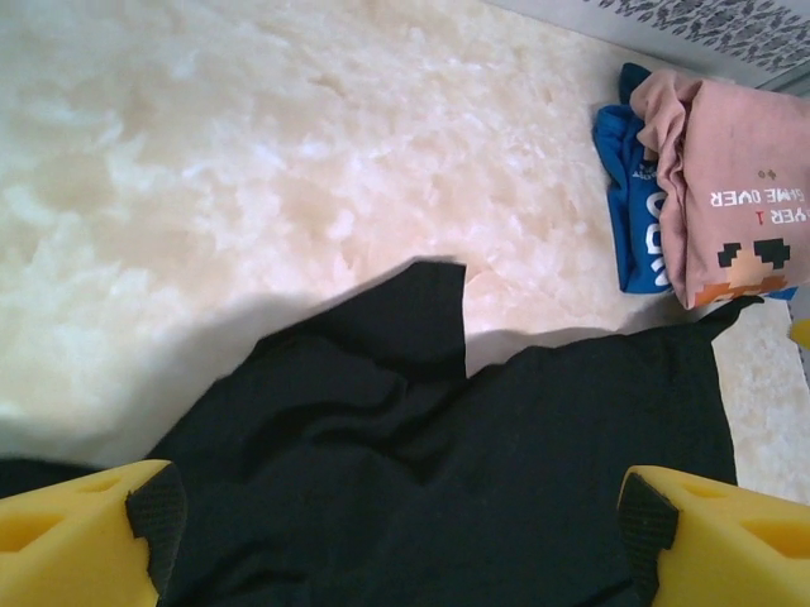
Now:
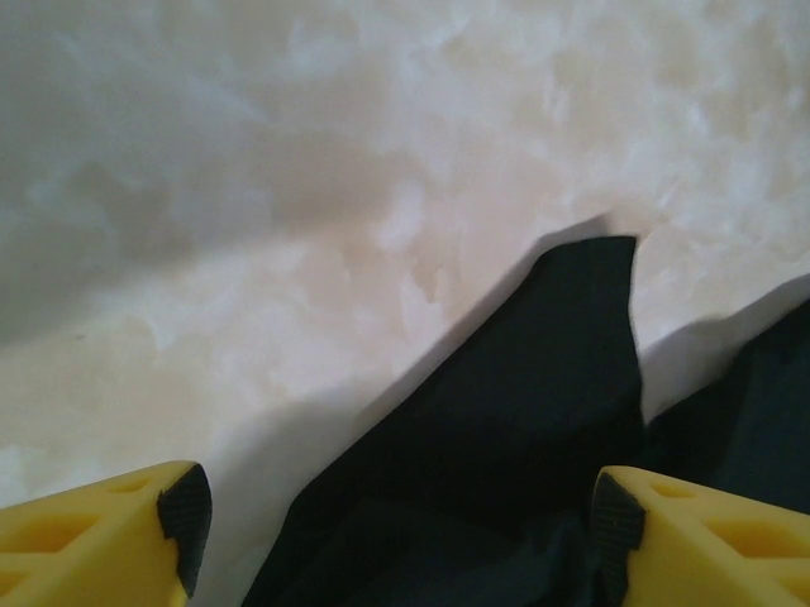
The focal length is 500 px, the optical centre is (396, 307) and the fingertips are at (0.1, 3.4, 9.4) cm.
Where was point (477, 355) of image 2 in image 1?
[368, 300]
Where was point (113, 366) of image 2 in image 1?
[196, 249]
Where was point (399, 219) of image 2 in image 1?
[340, 226]
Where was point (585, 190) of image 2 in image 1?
[442, 240]
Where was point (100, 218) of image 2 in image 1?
[208, 190]
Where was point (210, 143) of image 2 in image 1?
[260, 172]
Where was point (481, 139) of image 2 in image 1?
[388, 202]
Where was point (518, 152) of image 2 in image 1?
[407, 213]
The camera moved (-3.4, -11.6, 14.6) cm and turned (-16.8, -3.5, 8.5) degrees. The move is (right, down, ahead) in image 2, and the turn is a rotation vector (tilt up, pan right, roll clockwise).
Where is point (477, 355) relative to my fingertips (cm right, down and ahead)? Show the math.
Match in image 1: (368, 300)
Lens distortion: small
Without the rotation = (368, 300) rotated by (16.8, 3.5, -8.5) degrees = (386, 151)
Disparity in y = 151 - 355 = -204 px
Pixels from centre = 151 - 307 = -156 px
Depth = (focal length · move down - pixels from centre · move ahead) / disparity = (500 · (-11.6) - (-156) · 14.6) / (-204) = (-5800 - (-2277.6)) / (-204) = -3522.4 / (-204) = 17.3 cm
Right of the camera = (x - centre x) · depth / focal length = (477 - 396) · 17.3 / 500 = 2.8 cm
Down from the camera = (y - centre y) · depth / focal length = (355 - 307) · 17.3 / 500 = 1.7 cm
Offset = (right, down, depth) - fingertips = (2.8, 1.7, 17.3) - (0.1, 3.4, 9.4) = (2.7, -1.7, 7.9) cm
Between the fingers? no
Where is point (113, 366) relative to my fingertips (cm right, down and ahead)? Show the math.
Match in image 1: (196, 249)
Lens distortion: small
Without the rotation = (196, 249) rotated by (16.8, 3.5, -8.5) degrees = (200, 125)
Disparity in y = 125 - 366 = -241 px
Pixels from centre = 125 - 307 = -182 px
Depth = (focal length · move down - pixels from centre · move ahead) / disparity = (500 · (-11.6) - (-182) · 14.6) / (-241) = (-5800 - (-2657.2)) / (-241) = -3142.8 / (-241) = 13.0 cm
Right of the camera = (x - centre x) · depth / focal length = (113 - 396) · 13.0 / 500 = -7.4 cm
Down from the camera = (y - centre y) · depth / focal length = (366 - 307) · 13.0 / 500 = 1.5 cm
Offset = (right, down, depth) - fingertips = (-7.4, 1.5, 13.0) - (0.1, 3.4, 9.4) = (-7.5, -1.9, 3.6) cm
Between the fingers? no
